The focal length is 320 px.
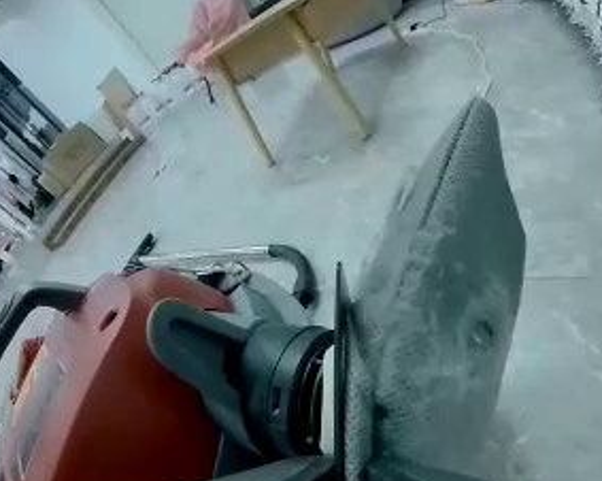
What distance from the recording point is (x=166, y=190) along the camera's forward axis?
1.948m

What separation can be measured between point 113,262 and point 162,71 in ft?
10.073

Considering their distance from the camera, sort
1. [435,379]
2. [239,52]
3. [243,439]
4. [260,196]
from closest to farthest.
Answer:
[435,379] → [243,439] → [239,52] → [260,196]

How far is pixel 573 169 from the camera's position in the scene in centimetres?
53.7

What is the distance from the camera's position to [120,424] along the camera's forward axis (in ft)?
0.334

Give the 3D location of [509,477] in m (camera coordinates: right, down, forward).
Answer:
(0.263, 0.296, 0.286)

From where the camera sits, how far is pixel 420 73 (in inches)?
46.64

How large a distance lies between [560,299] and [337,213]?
0.561 metres

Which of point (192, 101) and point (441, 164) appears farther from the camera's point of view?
point (192, 101)

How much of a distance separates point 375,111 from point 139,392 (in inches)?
46.91

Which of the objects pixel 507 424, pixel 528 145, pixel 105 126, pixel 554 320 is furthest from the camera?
pixel 105 126

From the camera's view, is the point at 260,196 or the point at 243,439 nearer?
the point at 243,439

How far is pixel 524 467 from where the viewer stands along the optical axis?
284 mm

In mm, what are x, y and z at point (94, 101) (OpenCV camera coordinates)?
(-2922, -2045, 4265)

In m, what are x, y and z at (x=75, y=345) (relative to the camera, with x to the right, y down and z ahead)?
(-0.113, 0.047, 0.141)

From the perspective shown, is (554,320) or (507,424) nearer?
(507,424)

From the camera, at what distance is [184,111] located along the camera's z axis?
3.781m

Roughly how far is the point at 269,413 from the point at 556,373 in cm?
44.5

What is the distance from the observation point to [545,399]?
1.064ft

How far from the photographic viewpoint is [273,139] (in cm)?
147.4

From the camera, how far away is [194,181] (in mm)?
1721

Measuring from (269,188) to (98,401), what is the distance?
3.571ft

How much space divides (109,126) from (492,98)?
5.135 metres
